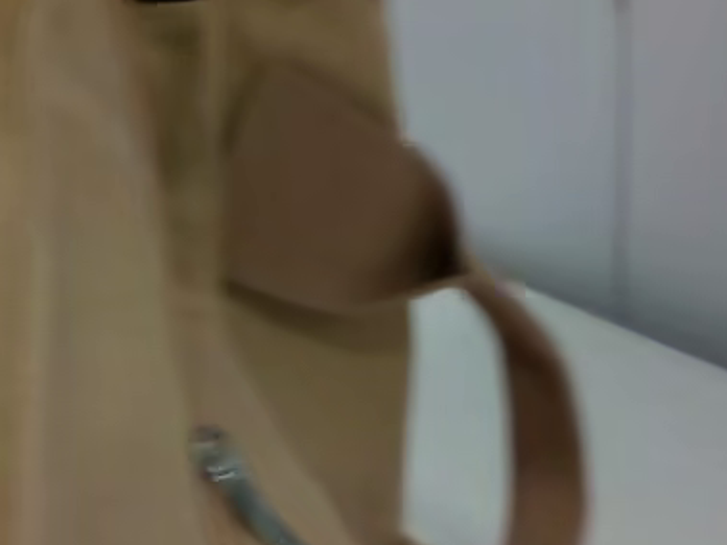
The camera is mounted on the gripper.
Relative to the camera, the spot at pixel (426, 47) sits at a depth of 80.1 cm.
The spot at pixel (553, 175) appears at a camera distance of 75.3 cm.
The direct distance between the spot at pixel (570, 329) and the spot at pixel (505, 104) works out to 15.1 cm.
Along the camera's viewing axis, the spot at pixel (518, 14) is 73.6 cm out.
